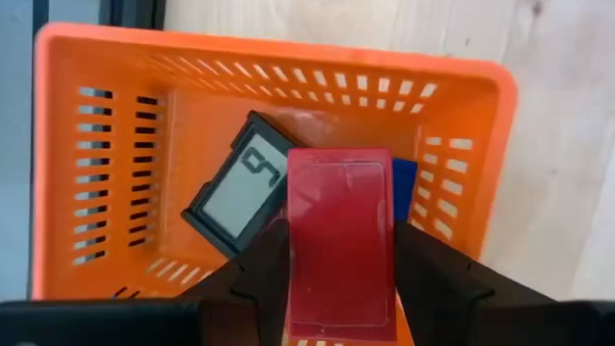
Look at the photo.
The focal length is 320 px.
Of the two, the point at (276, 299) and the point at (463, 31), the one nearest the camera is the point at (276, 299).
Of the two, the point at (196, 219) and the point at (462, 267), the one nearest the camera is the point at (462, 267).
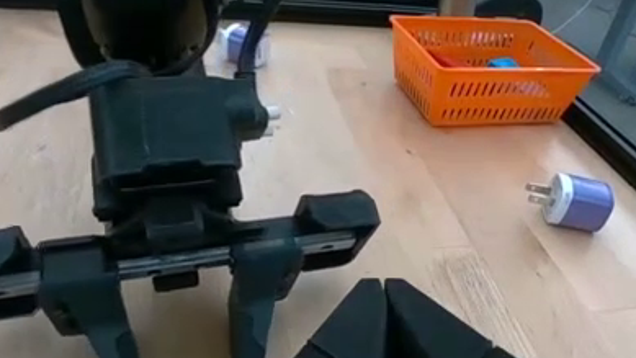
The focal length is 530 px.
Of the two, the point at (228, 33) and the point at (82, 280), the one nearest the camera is the point at (82, 280).
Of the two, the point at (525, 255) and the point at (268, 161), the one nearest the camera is the point at (525, 255).
